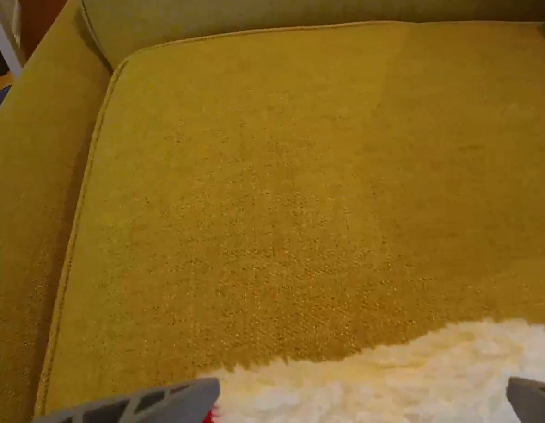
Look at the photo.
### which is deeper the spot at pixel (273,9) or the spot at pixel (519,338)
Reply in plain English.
The spot at pixel (273,9) is further.

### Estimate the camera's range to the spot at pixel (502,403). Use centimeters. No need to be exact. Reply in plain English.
Roughly 14 cm.

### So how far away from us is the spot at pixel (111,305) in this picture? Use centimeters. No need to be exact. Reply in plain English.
I'd say 26 cm.

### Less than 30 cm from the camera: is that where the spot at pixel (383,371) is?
Yes

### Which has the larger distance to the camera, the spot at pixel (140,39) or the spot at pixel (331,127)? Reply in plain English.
The spot at pixel (140,39) is further away.

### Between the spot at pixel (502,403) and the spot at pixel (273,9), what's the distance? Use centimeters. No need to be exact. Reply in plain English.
I get 42 cm.

